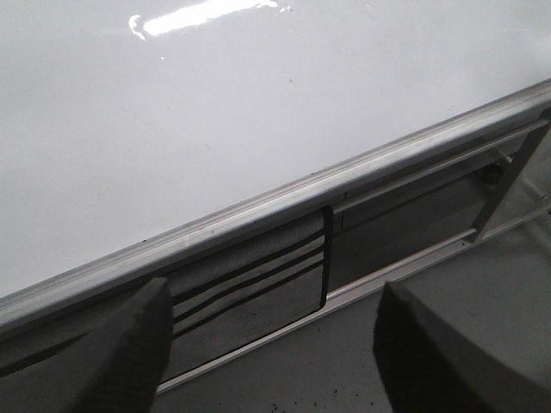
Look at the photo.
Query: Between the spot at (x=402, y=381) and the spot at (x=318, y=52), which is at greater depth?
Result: The spot at (x=318, y=52)
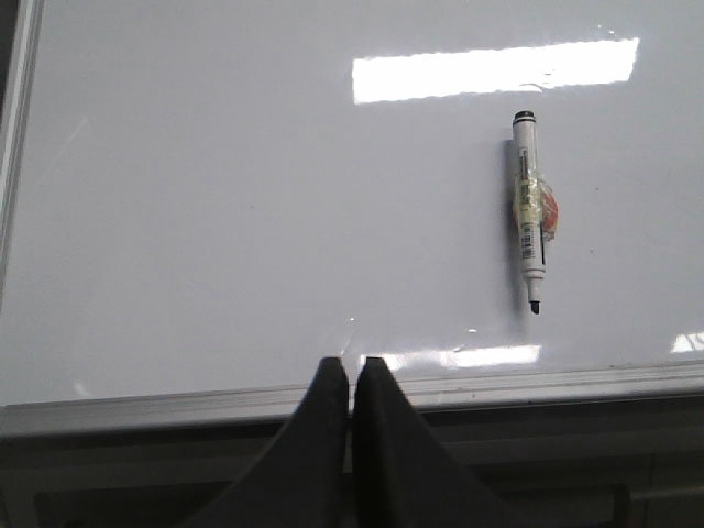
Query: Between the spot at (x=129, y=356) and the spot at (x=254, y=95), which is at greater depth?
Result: The spot at (x=254, y=95)
